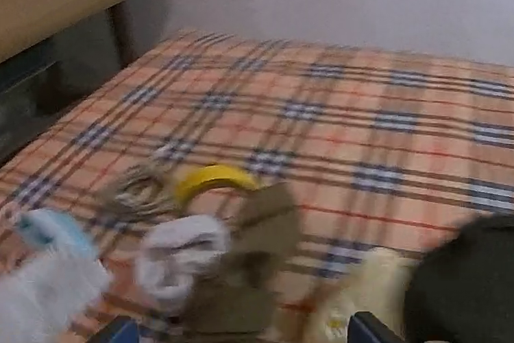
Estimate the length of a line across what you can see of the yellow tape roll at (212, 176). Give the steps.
Actual span ≈ 5.5 cm
Edges: (173, 193), (248, 173)
Apparent span = √((248 - 173)² + (193 - 173)²) = 78 px
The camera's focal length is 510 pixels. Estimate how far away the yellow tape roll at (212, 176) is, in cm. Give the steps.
Distance from the camera = focal length × actual span / apparent span = 510 × 5.5 / 78 = 36.0 cm
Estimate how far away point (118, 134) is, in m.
0.533
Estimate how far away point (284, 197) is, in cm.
33.9
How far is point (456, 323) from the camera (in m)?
0.154
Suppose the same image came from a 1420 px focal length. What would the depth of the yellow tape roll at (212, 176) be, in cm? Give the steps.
Distance from the camera = focal length × actual span / apparent span = 1420 × 5.5 / 78 = 100.1 cm
